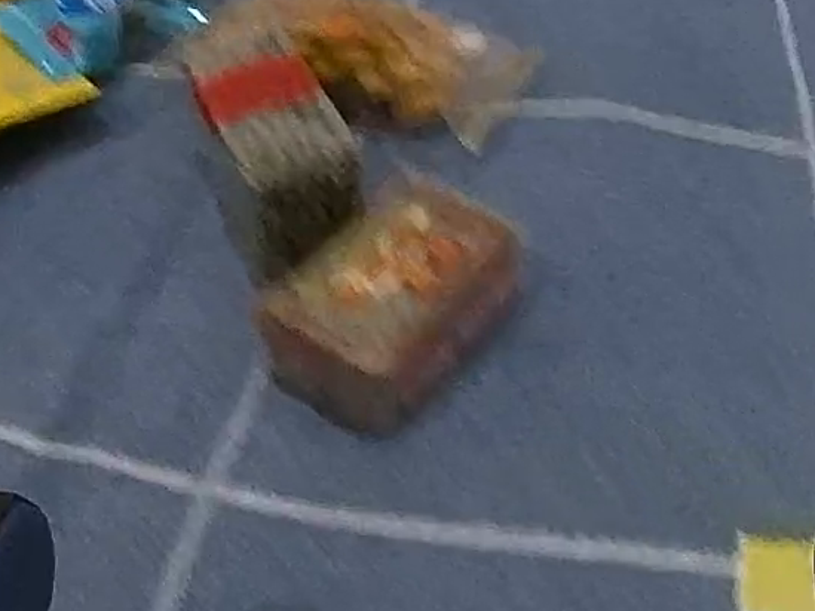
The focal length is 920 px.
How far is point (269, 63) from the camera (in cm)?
21.3
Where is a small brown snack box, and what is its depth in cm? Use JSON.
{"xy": [367, 328], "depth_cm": 17.3}
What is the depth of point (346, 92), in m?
0.248
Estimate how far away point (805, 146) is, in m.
0.239
